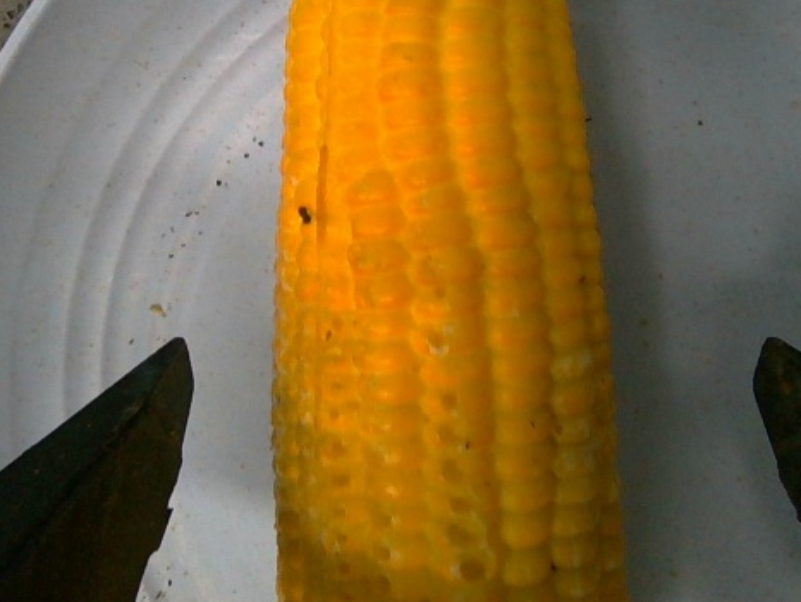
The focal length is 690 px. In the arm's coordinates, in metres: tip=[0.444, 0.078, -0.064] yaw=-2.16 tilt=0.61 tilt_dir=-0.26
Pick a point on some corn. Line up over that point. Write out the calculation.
Corn: at (444, 229)
Spot straight below the gripper: (457, 356)
Error right in the image ≈ 0.001 m
Error up in the image ≈ 0.018 m
Image right, in the arm's axes = (cos(yaw), sin(yaw)) = (cos(-2.16), sin(-2.16)) = (-0.556, -0.831)
Image up, in the arm's axes = (-sin(yaw), cos(yaw)) = (0.831, -0.556)
Move = error right × image right + error up × image up = 0.001 × (-0.556, -0.831) + 0.018 × (0.831, -0.556) = (0.014, -0.011) m
New position = tip + move = (0.444, 0.078) + (0.014, -0.011) = (0.458, 0.067) m
Length of the move = √(0.014² + (-0.011)²) = 0.018 m
Lined up before the move (within 0.02 m)? 0.018 < 0.02, so yes
